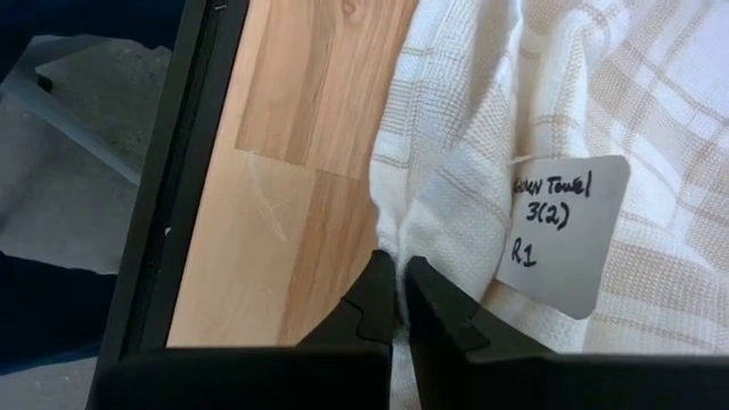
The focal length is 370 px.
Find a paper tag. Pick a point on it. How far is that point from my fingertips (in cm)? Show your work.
Where the fingertips would meet: pixel (400, 269), depth ≈ 10.9 cm
Paper tag: pixel (567, 191), depth ≈ 10.4 cm
Ahead = object depth - fingertip depth = 10.4 - 10.9 = -0.5 cm
Right of the fingertips ≈ 4.7 cm
Down from the fingertips ≈ -2.3 cm
Straight-line distance = sqrt(ahead^2 + right^2 + down^2) = sqrt((-0.5)^2 + 4.7^2 + (-2.3)^2) = 5.3 cm
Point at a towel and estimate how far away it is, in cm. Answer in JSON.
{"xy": [545, 79], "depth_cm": 12.4}
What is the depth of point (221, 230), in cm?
13.0
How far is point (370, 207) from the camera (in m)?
0.139
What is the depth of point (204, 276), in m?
0.129
